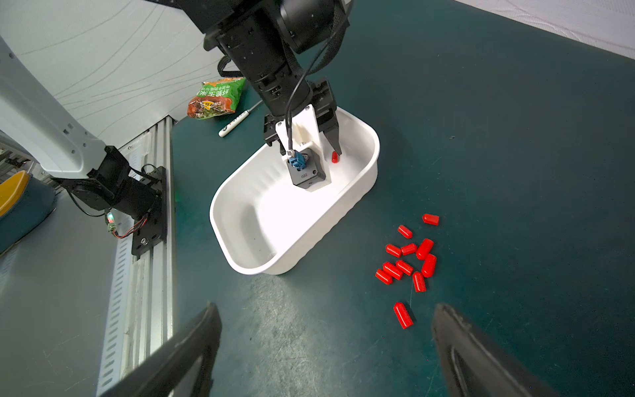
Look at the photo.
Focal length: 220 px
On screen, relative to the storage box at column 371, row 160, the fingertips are lower.
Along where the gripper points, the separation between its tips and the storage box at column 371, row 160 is 21.2 centimeters.
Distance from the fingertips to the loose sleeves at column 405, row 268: 20.6 centimeters.
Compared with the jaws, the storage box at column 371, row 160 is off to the right.
